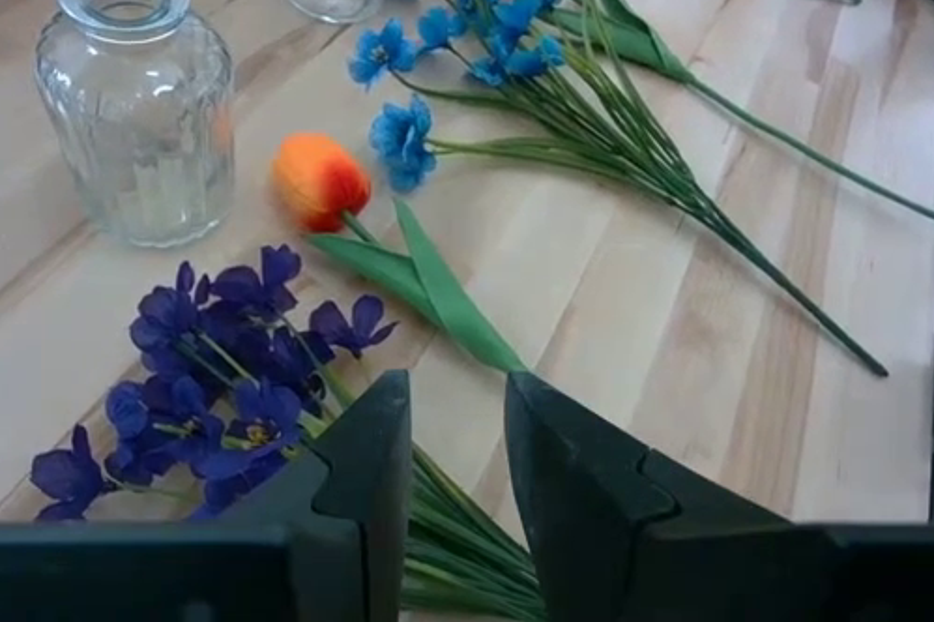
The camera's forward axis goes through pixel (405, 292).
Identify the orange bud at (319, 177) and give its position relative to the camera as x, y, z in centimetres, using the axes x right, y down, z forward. (-3.5, -4.7, 24.6)
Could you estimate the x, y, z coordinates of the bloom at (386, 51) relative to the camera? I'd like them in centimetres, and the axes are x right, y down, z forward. (-0.9, -11.1, 27.9)
